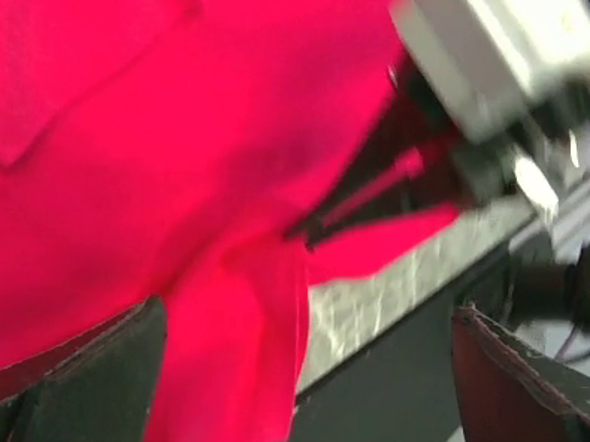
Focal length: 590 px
How far must the end effector move forward until its tips are level with the cloth at column 114, row 79? Reply in plain English.
=> The forward distance from the fingertips along the gripper's axis to the cloth at column 114, row 79 is 0.172 m.
what's the side-to-side gap from the fingers to the cloth at column 114, row 79
Reply in plain English.
=> The lateral move that lines the hand up with the cloth at column 114, row 79 is 0.106 m left.
